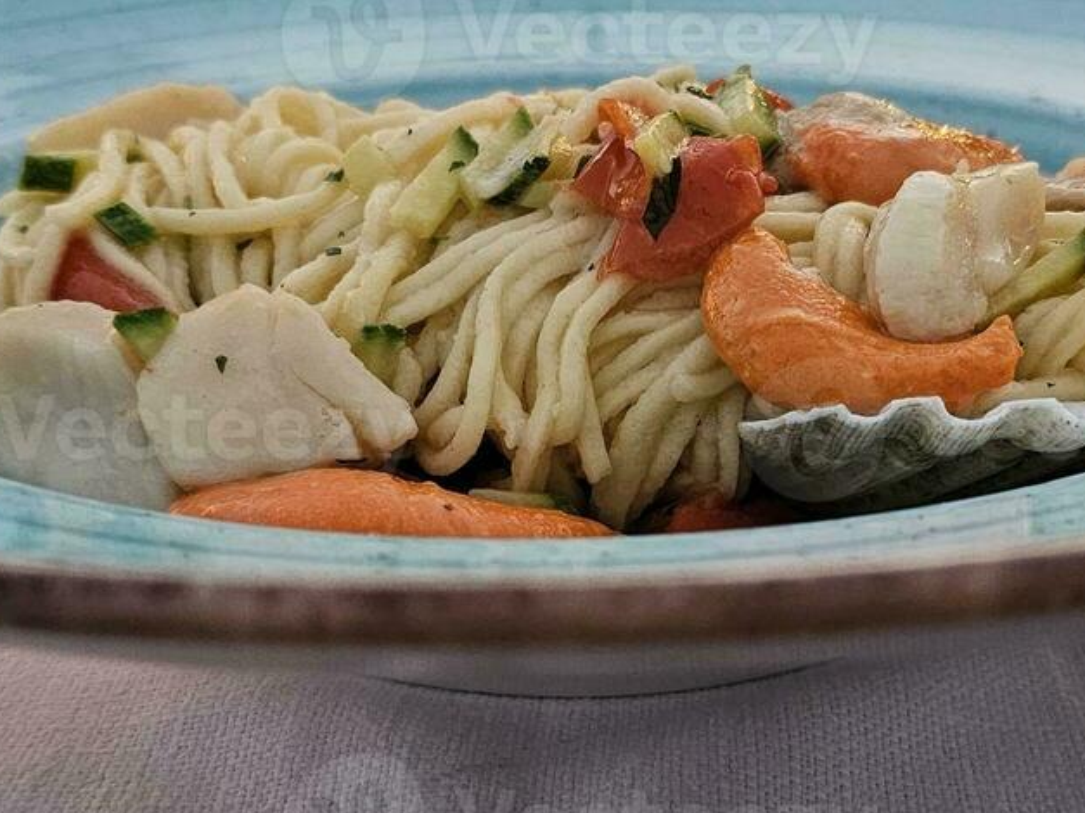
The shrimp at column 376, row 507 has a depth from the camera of 247 millimetres.
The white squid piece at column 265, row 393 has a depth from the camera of 262 millimetres.
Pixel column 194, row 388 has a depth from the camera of 265 millimetres.
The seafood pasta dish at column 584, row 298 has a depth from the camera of 297 millimetres.
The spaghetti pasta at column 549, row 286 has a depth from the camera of 304 millimetres.
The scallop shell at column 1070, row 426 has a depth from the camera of 258 millimetres.
